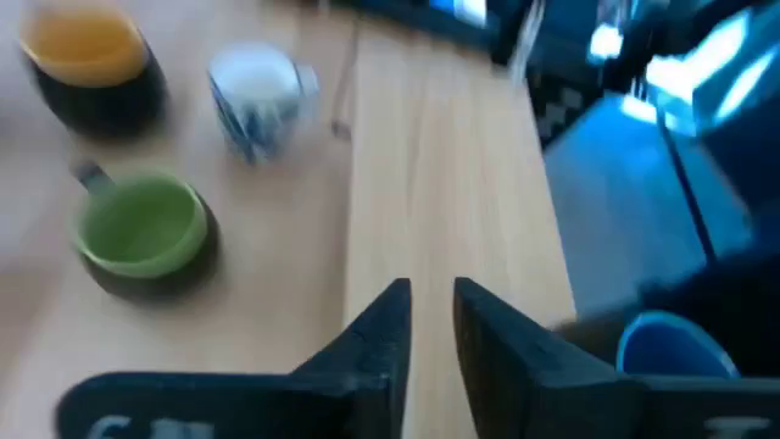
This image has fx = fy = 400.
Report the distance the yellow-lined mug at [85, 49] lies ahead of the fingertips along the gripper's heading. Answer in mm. ~297 millimeters
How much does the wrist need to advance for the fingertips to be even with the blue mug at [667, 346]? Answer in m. ~0.091 meters
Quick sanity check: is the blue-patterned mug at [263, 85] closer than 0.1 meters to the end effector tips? No
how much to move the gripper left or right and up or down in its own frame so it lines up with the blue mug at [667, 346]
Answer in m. Right by 0.147 meters, down by 0.089 meters
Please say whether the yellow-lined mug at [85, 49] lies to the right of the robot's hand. No
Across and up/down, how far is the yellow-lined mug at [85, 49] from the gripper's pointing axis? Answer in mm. Left by 297 millimeters, up by 84 millimeters
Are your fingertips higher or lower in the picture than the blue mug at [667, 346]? Higher
